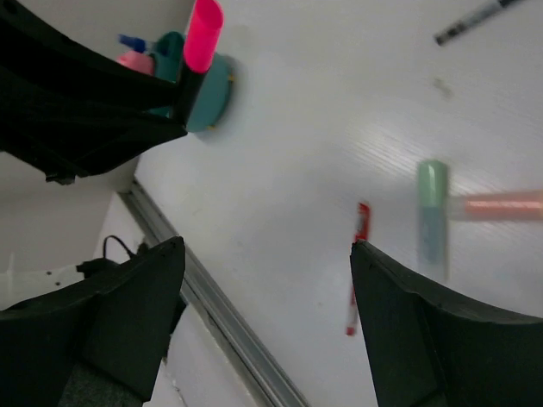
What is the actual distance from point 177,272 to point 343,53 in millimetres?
375

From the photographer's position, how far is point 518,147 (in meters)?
0.284

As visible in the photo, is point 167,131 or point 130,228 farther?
point 130,228

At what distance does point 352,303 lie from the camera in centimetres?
37.9

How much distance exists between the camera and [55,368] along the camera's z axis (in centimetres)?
6.7

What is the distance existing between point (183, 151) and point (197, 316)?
304mm

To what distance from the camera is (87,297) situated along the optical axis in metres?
0.082

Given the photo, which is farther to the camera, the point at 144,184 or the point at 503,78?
the point at 144,184

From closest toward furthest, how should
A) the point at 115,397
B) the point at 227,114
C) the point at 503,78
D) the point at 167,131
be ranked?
the point at 115,397 < the point at 167,131 < the point at 503,78 < the point at 227,114

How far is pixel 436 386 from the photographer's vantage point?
6.7cm

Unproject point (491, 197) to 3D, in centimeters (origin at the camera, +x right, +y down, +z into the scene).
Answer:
(19.4, -0.5, 29.0)

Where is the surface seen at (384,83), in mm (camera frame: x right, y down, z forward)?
(128, -136, 377)

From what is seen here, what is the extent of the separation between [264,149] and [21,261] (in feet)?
2.177

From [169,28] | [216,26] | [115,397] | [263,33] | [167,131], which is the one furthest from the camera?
[169,28]

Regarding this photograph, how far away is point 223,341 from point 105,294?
48.4 cm

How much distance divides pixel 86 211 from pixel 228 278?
482 mm

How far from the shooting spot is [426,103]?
1.125 ft

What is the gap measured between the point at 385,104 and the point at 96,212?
2.397ft

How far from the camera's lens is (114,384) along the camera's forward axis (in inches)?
3.51

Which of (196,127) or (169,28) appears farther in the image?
(169,28)

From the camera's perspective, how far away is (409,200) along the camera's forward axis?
0.345m

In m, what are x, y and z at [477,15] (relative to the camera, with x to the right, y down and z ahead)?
(0.195, -0.179, 0.312)

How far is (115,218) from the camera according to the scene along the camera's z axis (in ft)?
2.684
